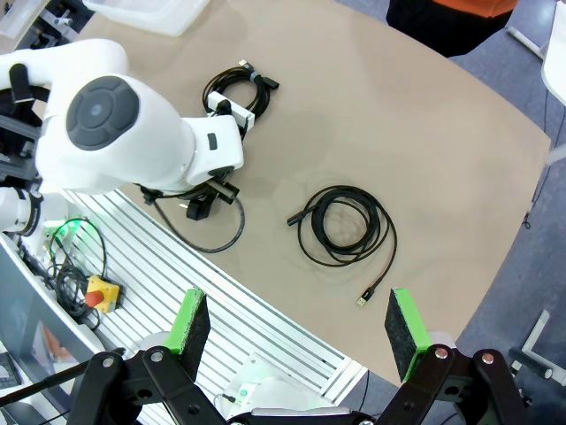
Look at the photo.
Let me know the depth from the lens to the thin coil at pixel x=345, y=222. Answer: roughly 54.9 cm
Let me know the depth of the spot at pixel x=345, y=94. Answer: roughly 56.7 cm
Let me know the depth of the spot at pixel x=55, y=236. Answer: roughly 74.3 cm
